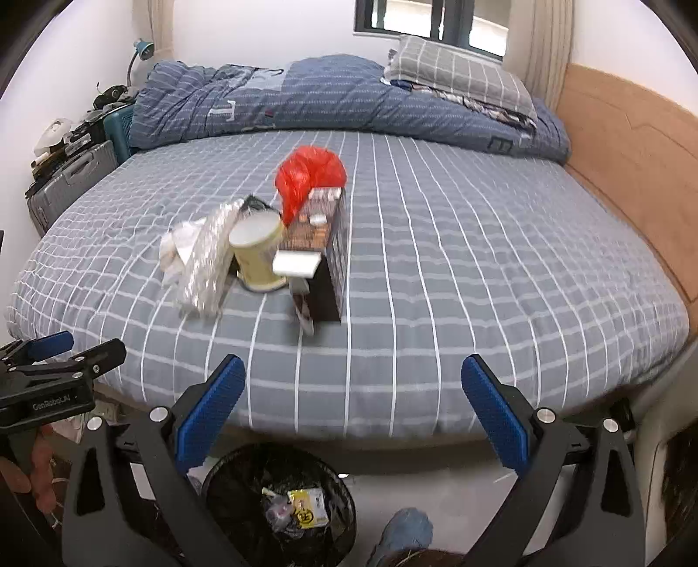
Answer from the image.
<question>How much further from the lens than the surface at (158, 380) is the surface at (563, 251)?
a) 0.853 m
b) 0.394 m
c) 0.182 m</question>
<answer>c</answer>
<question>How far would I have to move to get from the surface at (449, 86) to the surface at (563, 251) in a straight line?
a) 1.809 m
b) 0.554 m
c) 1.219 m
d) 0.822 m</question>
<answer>d</answer>
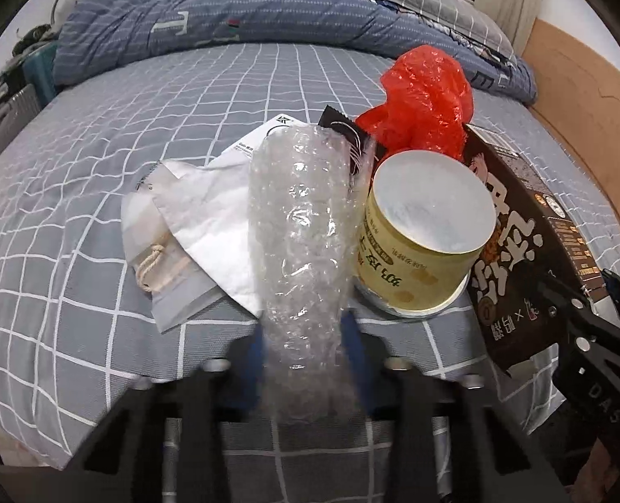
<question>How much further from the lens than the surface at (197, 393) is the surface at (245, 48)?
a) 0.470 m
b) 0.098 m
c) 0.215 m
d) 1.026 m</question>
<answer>a</answer>
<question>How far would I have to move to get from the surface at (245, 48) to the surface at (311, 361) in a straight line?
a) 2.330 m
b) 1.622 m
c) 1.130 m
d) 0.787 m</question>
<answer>d</answer>
